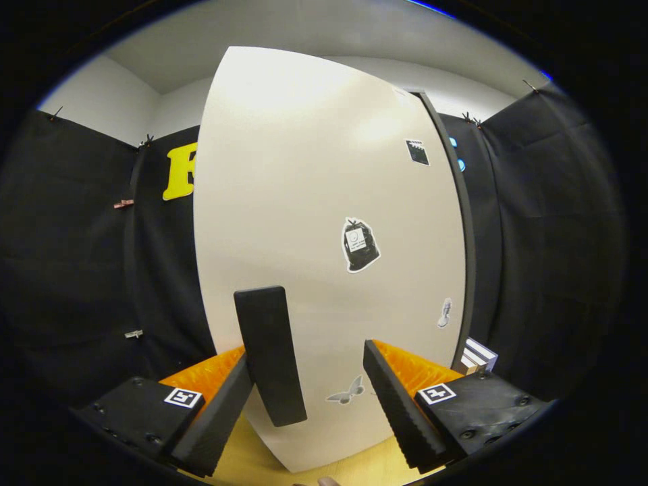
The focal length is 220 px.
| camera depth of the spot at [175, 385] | 2.6 in |
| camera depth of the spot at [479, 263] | 33.1 in |
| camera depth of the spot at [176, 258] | 30.5 in |
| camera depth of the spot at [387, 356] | 4.6 in |
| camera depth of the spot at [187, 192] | 32.2 in |
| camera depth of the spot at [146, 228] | 31.3 in |
